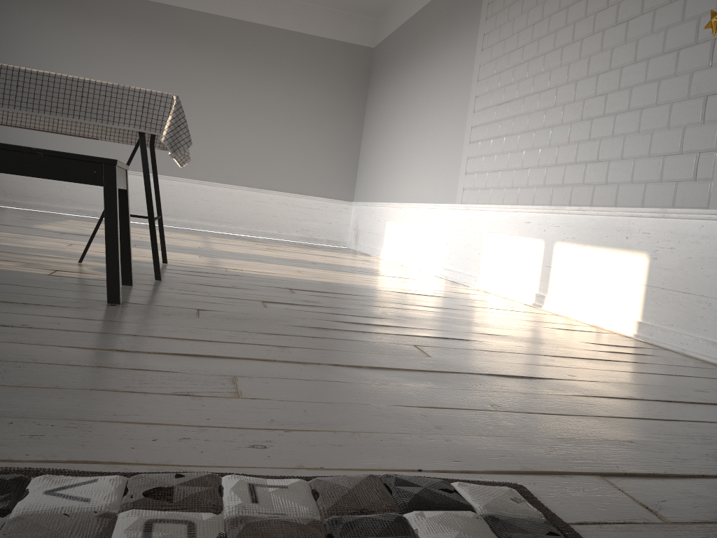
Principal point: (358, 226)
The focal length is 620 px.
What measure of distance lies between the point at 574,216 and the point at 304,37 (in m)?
5.33

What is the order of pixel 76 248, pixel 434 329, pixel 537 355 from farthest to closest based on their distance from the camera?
pixel 76 248, pixel 434 329, pixel 537 355

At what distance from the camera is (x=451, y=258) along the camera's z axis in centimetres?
490

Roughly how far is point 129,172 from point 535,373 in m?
6.53

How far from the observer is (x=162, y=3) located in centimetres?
737

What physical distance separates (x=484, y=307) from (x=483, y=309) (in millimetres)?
71

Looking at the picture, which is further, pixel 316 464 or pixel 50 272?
pixel 50 272

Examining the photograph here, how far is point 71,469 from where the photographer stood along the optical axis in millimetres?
792

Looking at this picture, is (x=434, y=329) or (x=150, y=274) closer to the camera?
(x=434, y=329)

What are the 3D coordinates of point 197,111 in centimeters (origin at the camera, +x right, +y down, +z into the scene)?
(-195, -140, 753)

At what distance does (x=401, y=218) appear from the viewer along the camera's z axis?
6176 mm

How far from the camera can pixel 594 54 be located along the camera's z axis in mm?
3390

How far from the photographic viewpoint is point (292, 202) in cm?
788

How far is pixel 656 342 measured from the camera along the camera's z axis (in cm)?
268

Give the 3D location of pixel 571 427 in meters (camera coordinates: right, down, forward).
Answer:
(0.44, 0.41, 1.27)

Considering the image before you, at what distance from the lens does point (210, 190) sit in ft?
25.0

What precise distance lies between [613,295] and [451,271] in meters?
1.90

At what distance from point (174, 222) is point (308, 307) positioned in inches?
214

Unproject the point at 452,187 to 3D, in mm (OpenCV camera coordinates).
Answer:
(771, -321, 5069)

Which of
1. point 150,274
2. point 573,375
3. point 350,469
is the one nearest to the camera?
point 350,469

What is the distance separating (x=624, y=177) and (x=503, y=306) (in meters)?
0.93

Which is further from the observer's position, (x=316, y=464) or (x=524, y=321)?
(x=524, y=321)

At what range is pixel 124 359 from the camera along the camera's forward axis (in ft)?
4.43
